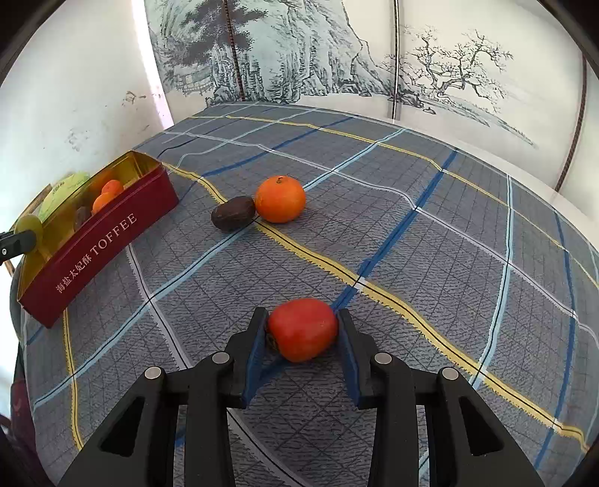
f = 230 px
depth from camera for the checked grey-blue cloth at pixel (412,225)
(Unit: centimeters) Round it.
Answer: 18 centimeters
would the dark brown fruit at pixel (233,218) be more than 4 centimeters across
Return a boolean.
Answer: false
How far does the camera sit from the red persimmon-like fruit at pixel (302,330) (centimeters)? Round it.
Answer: 10 centimeters
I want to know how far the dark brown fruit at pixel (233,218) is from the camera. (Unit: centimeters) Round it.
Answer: 17 centimeters
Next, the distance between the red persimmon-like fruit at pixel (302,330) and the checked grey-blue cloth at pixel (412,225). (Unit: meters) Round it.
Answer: 0.13 meters
